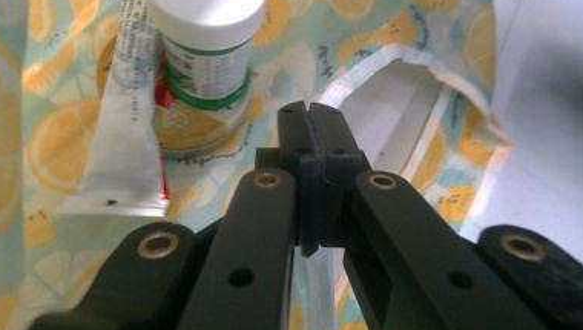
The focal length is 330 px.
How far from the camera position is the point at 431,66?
211 millimetres

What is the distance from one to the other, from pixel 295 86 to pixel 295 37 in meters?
0.03

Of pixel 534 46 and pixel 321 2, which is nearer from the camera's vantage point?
pixel 321 2

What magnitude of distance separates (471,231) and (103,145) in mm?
183

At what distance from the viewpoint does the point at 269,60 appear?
200 mm

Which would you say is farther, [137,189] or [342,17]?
[342,17]

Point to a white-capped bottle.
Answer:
[209,48]

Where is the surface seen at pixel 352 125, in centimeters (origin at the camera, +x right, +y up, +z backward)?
(3.5, 2.3, -19.5)

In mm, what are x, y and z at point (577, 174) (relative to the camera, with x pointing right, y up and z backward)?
(191, -6, -225)

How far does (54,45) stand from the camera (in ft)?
0.57

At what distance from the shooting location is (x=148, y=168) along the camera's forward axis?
120 mm

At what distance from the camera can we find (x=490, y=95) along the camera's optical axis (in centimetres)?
22.4

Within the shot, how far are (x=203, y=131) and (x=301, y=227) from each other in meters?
0.09

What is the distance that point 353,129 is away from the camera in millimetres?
195

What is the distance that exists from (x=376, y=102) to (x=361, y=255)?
5.52 inches

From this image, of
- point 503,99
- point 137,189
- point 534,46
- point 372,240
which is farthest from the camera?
point 534,46

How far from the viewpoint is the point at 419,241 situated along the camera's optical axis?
0.206 ft

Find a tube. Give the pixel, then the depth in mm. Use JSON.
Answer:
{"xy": [128, 109], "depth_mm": 120}

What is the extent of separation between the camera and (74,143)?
0.16 metres
